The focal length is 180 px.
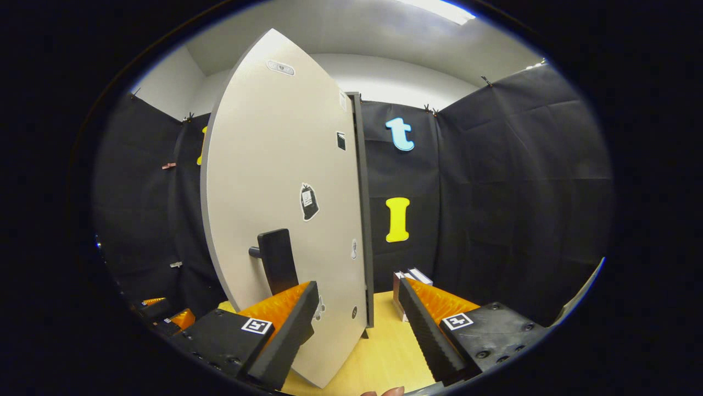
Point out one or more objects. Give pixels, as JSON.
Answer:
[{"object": "door", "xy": [285, 181]}]

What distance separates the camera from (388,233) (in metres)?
0.970

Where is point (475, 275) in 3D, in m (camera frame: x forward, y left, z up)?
(0.681, -0.646, -0.434)

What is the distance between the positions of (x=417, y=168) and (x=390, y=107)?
47.2cm

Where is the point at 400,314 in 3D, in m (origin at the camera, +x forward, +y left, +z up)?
(0.562, -0.196, -0.521)

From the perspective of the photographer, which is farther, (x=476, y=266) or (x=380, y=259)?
(x=380, y=259)

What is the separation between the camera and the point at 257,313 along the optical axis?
0.077 meters

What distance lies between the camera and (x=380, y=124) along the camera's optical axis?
3.042 ft

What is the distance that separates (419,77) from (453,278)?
1.671 m

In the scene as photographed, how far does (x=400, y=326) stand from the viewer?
0.491m

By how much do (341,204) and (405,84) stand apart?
4.173 feet

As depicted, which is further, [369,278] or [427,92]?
[427,92]

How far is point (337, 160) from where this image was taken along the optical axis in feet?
0.992

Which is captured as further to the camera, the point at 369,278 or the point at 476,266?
the point at 476,266

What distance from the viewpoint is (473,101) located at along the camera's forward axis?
60.6 cm

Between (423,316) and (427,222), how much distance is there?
1.024 meters

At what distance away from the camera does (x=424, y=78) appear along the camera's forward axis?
3.344 feet

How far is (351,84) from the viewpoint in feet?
3.054
